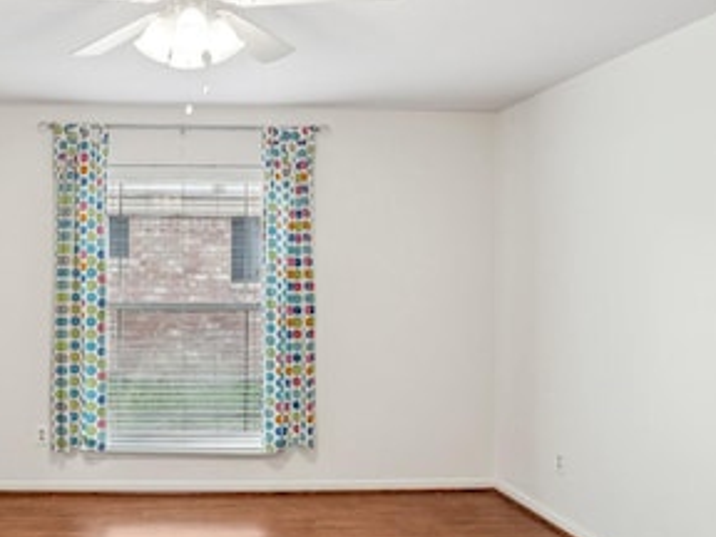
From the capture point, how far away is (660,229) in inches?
149

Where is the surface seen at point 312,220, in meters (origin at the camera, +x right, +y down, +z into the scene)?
(-0.31, -0.31, 4.94)

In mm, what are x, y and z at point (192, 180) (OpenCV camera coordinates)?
(-1062, -565, 4785)

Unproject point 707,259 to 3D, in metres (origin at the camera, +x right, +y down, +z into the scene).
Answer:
(1.38, -0.04, 3.51)

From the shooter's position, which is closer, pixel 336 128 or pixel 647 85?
pixel 647 85

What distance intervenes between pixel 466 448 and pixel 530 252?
1362 millimetres

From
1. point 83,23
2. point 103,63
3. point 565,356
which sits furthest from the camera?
point 565,356

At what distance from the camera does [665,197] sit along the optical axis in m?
3.74

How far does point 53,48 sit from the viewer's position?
10.9 feet

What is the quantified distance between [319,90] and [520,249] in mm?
1578

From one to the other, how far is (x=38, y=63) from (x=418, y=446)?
10.9 feet

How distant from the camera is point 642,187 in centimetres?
389

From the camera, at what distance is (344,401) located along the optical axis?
5009 mm

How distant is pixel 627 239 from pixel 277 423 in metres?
2.23

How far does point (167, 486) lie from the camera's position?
4713mm

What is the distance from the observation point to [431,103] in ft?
16.1

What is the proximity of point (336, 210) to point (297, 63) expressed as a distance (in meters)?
1.33

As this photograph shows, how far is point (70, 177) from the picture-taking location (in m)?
4.49

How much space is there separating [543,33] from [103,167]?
8.49 ft

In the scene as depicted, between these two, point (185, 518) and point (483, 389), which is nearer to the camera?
point (185, 518)

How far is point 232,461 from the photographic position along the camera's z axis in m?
4.82

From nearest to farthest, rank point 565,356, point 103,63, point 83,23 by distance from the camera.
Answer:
point 83,23 → point 103,63 → point 565,356

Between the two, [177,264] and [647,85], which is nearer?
[647,85]
